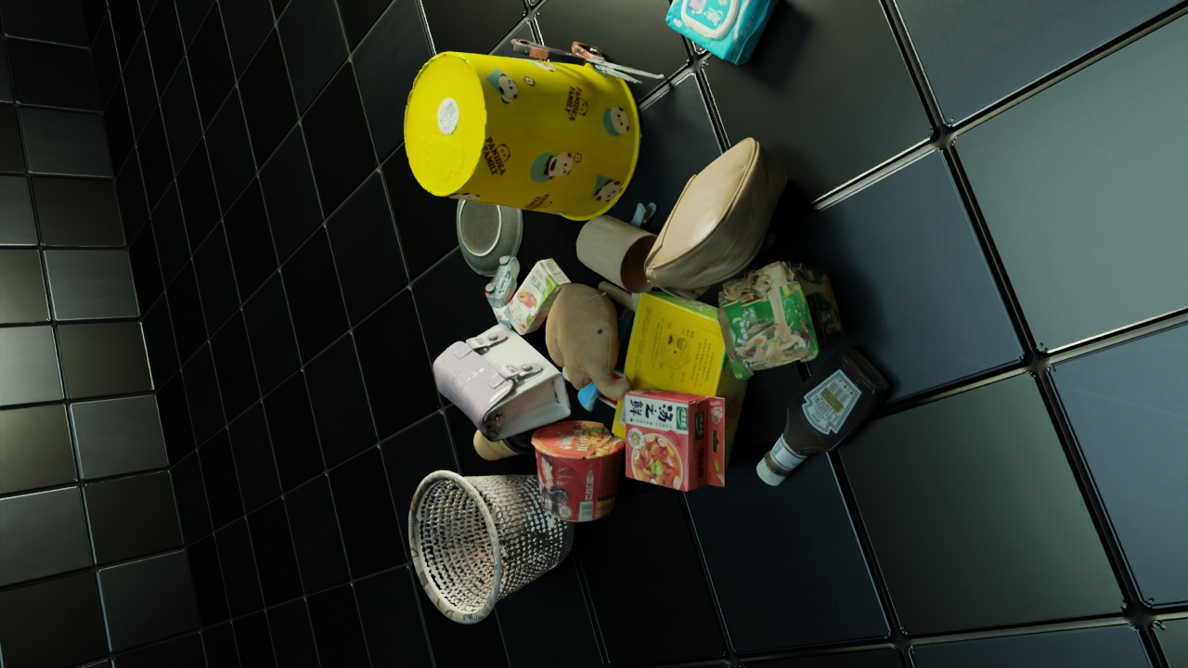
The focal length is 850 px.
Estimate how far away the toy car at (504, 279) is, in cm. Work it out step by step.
Edges: (516, 257), (491, 306)
True size ≈ 8.9 cm
Size in the image = √((516 − 491)² + (306 − 257)²) = 55 px
Depth = focal length × true size / size in the image = 850 × 8.9 / 55 = 137.5 cm
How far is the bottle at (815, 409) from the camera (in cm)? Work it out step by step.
Edges: (869, 359), (768, 484)
True size ≈ 18.9 cm
Size in the image = √((869 − 768)² + (484 − 359)²) = 161 px
Depth = focal length × true size / size in the image = 850 × 18.9 / 161 = 99.8 cm
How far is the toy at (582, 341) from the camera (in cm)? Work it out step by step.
Edges: (583, 284), (603, 395)
True size ≈ 15.7 cm
Size in the image = √((603 − 583)² + (395 − 284)²) = 113 px
Depth = focal length × true size / size in the image = 850 × 15.7 / 113 = 118.1 cm
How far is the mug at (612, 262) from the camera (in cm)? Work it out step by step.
Edges: (576, 242), (652, 285)
True size ≈ 12.1 cm
Size in the image = √((652 − 576)² + (285 − 242)²) = 87 px
Depth = focal length × true size / size in the image = 850 × 12.1 / 87 = 118.2 cm
